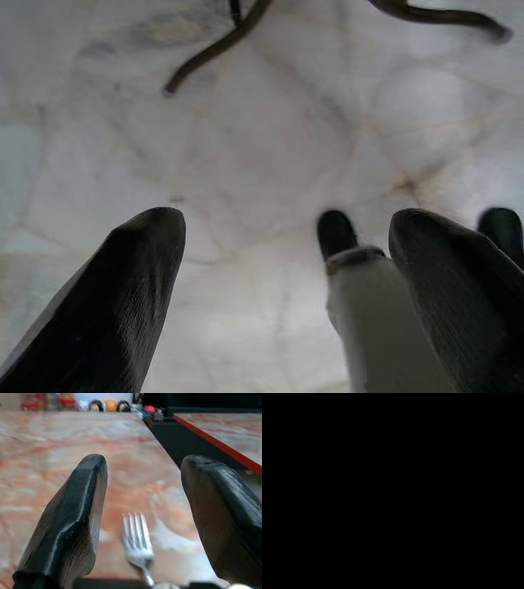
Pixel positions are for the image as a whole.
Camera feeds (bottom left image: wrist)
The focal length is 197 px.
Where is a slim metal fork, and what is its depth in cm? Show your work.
Position in the image: (136, 544)
Edges: (126, 552), (152, 546)
Span in the image = √((152 - 126)² + (552 - 546)²) = 27 px
Real span ≈ 2.4 cm
Depth = focal length × real span / span in the image = 197 × 2.4 / 27 = 17.5 cm
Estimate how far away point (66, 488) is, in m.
0.07
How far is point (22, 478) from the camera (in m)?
0.30
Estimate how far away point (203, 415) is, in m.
0.77
